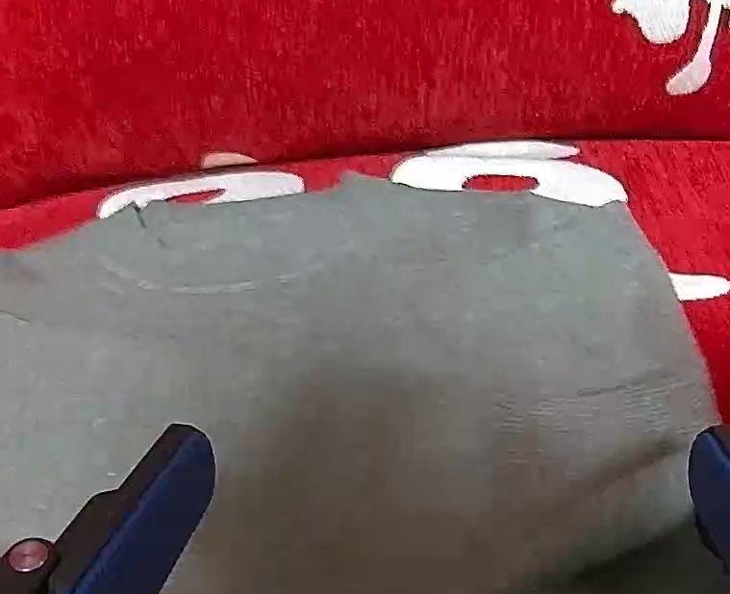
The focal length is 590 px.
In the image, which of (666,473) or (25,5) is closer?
(666,473)

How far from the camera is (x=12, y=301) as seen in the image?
0.301 metres

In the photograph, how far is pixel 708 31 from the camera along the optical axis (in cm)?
29.6

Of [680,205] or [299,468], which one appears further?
[680,205]

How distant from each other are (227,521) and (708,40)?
371mm

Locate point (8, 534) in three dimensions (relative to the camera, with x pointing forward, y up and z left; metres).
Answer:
(0.199, -0.098, 0.150)

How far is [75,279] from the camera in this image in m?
0.311

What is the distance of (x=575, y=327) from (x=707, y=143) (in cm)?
23.8

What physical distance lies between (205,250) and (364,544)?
190 mm

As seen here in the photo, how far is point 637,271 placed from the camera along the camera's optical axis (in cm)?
26.0

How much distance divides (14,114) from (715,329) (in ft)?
1.411

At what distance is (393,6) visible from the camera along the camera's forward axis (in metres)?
0.295

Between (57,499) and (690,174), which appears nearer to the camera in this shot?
(57,499)

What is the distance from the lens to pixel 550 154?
1.240 ft

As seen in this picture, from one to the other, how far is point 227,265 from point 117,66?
0.455ft

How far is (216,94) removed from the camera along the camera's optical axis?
331 millimetres

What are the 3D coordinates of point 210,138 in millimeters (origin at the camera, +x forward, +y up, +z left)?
(359, 98, 100)

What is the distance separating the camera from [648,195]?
0.336 metres

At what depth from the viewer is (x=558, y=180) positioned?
1.139ft

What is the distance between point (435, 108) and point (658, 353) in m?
0.201

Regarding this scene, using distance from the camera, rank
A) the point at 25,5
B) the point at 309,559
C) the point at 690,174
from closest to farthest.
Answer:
the point at 309,559
the point at 25,5
the point at 690,174

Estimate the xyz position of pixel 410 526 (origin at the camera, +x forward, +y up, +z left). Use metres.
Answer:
(0.197, -0.080, -0.014)

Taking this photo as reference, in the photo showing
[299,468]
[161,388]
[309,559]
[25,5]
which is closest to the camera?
[309,559]
